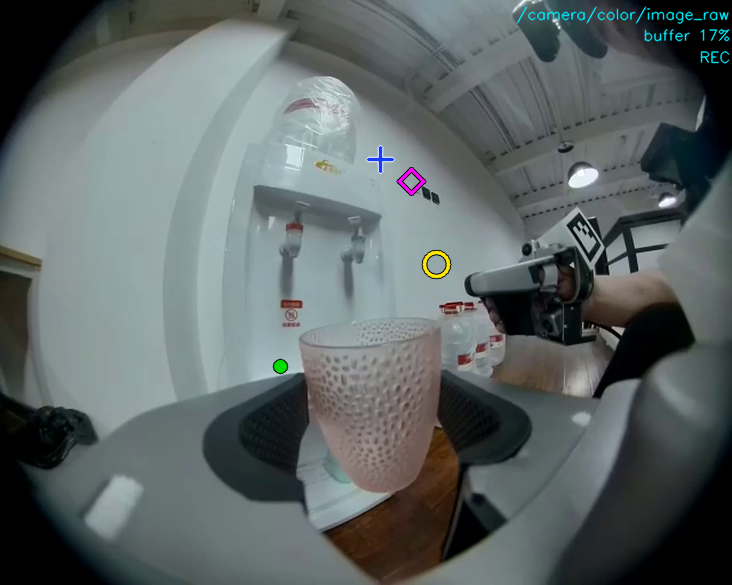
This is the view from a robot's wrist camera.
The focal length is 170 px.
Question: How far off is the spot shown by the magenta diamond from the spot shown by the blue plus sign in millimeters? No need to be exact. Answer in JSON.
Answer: {"result_mm": 287}

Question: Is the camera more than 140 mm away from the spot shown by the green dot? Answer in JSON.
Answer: {"result": true}

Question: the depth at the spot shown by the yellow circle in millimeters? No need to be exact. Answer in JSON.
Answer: {"result_mm": 1194}

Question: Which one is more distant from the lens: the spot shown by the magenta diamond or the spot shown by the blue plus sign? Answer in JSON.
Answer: {"result": "spot shown by the magenta diamond"}

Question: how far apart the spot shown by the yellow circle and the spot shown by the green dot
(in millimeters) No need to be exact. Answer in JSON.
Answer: {"result_mm": 1180}

